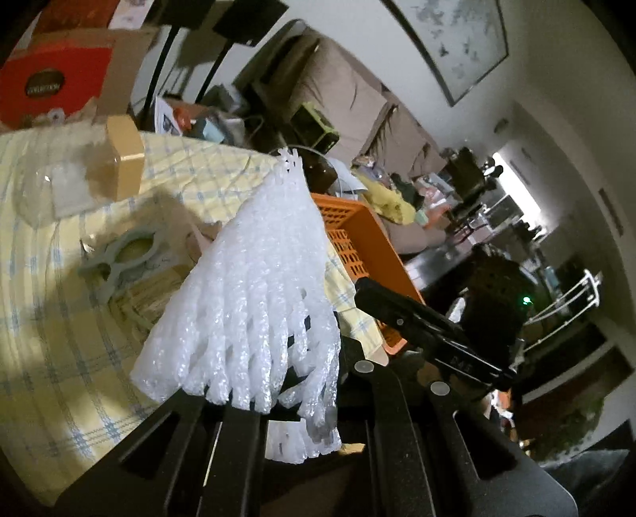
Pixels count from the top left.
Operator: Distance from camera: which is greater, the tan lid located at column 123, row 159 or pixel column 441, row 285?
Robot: pixel column 441, row 285
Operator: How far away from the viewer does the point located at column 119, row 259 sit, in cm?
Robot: 15.9 centimeters
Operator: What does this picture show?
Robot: A wide-angle view from a gripper shows white bubble-wrap-like packing material in front of a table with a checked cloth, with an orange basket and a cluttered living room beyond.
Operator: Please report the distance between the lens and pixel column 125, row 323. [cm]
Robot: 14.1 centimeters
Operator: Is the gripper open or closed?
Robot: It appears to be closed around the white packing material.
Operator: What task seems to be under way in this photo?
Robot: The gripper seems to be picking up or moving a piece of white bubbly packing material.
